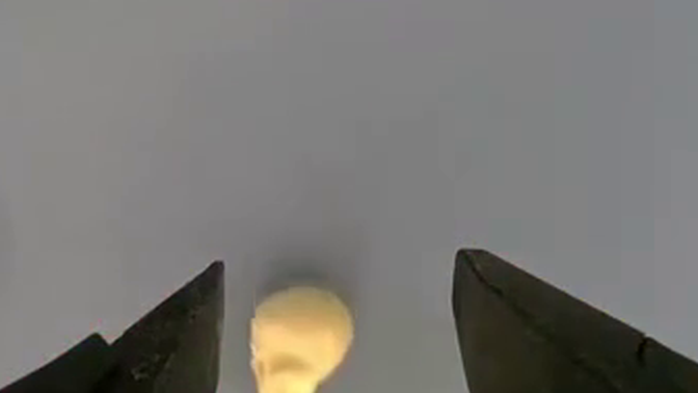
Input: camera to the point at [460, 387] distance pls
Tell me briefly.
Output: 0.176 m, roughly.
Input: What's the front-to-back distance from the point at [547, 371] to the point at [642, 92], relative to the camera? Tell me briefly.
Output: Roughly 0.082 m.
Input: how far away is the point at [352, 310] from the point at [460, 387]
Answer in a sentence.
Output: I get 0.034 m.
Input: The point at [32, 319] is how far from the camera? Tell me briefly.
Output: Estimated at 0.164 m.
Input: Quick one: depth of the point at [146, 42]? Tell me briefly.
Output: 0.151 m or so.
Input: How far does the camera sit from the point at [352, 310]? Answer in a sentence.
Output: Its depth is about 0.169 m.
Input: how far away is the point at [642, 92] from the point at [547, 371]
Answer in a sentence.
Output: I get 0.103 m.
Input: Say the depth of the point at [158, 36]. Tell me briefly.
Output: Somewhere near 0.150 m.
